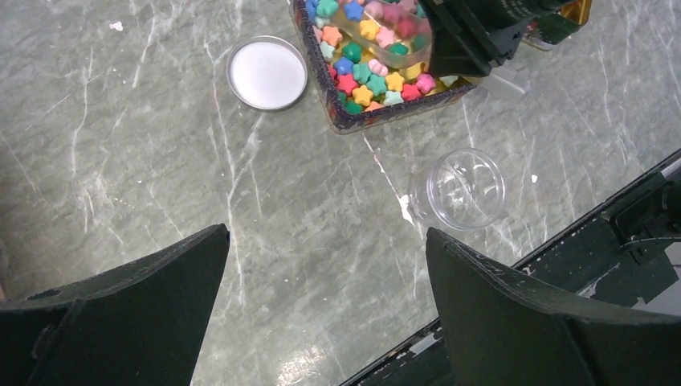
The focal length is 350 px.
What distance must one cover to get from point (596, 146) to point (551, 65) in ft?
0.41

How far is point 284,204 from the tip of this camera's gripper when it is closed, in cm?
22.0

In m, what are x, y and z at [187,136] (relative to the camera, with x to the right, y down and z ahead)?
(-0.156, -0.060, 0.354)

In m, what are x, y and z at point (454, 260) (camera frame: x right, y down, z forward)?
(0.037, 0.021, 0.112)

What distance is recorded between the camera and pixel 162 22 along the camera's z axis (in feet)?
1.20

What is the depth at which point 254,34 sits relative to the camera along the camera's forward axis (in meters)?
0.39

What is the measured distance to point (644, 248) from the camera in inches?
17.03

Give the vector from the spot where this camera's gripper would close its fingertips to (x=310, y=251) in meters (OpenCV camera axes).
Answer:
(-0.024, 0.041, 0.212)

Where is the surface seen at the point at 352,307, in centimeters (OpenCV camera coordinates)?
(1.3, 11.7, 36.0)

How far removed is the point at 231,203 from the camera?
353 mm

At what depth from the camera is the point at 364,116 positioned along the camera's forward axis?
348mm

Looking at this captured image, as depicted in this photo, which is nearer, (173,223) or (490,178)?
(173,223)

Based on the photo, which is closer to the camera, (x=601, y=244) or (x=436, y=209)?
(x=436, y=209)

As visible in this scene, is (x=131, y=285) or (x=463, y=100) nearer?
(x=131, y=285)

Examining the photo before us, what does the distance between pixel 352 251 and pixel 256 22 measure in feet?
0.91

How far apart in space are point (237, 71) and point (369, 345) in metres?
0.32

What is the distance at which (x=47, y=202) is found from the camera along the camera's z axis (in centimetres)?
32.0

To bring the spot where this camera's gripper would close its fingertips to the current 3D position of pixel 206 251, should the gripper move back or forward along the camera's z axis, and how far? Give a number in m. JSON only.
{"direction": "back", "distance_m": 0.023}

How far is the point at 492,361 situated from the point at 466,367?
19 mm

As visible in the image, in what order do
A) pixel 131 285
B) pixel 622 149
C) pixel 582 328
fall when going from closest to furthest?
1. pixel 582 328
2. pixel 131 285
3. pixel 622 149

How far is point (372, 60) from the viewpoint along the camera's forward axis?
0.39 meters

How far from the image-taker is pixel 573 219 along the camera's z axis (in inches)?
16.97

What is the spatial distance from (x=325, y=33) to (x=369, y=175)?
0.17 metres

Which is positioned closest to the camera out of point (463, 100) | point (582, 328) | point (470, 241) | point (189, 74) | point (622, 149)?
point (582, 328)

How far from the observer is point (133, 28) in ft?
1.18

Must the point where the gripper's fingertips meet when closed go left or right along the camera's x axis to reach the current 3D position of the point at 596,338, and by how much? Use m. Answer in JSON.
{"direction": "right", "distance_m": 0.044}

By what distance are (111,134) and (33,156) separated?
0.07 metres
